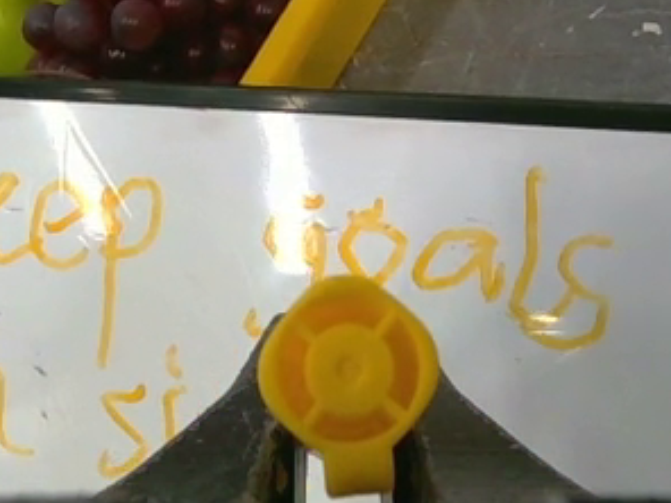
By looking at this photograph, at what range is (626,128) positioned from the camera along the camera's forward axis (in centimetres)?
18.1

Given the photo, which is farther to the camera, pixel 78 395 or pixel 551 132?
pixel 78 395

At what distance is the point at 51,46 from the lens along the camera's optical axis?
1.165ft

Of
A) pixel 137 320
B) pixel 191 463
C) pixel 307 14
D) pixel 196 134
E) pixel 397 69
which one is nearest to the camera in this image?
pixel 191 463

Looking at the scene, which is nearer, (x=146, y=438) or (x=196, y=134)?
(x=196, y=134)

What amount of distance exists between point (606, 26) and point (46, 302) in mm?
242

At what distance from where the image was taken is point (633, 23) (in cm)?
35.0

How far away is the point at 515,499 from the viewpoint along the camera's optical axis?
3.05 inches

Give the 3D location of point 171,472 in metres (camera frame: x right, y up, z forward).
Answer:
(-0.016, -0.021, 0.087)

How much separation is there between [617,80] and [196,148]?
7.74 inches

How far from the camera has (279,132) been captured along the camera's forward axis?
0.208 metres

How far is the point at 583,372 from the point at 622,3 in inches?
8.37

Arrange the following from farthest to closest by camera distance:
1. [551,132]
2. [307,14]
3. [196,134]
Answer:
[307,14]
[196,134]
[551,132]

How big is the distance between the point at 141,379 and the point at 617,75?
21.9 cm

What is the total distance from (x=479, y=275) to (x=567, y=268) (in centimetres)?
2.0

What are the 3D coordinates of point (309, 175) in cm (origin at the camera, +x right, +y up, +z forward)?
(-0.6, 1.8, 20.8)

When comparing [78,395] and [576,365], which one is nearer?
[576,365]

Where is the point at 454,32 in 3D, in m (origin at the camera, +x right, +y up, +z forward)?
(0.051, 0.093, 0.375)

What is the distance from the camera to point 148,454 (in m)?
0.246

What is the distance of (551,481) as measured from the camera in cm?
8.4

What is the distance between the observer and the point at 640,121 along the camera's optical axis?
0.592ft

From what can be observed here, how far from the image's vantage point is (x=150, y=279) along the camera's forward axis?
23.1cm

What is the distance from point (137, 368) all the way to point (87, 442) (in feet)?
0.102
